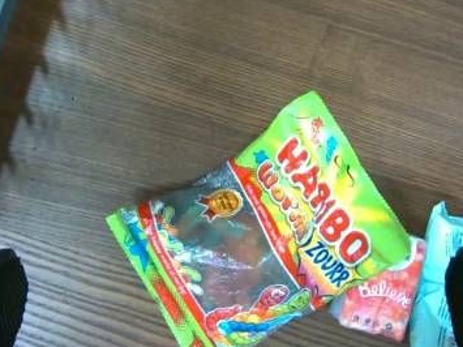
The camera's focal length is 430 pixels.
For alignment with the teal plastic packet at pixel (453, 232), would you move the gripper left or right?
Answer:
Right
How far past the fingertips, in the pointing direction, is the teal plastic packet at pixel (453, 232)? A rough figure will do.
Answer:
7 inches
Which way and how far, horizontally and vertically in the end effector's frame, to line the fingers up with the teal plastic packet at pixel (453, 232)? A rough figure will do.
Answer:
Right: 6 inches / down: 5 inches
